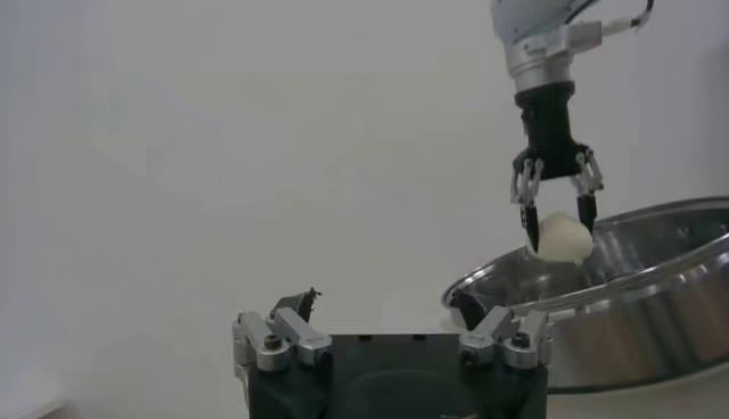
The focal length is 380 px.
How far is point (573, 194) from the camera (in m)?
0.716
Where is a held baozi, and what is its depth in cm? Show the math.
Location: (563, 238)
Opposite edges: (563, 262), (568, 215)
Size in the image = √((568 - 563)² + (262 - 215)²) = 47 px
Real size ≈ 5.5 cm
Distance = focal length × real size / size in the image = 380 × 5.5 / 47 = 44.5 cm
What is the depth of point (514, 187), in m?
0.432
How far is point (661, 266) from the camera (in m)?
0.249
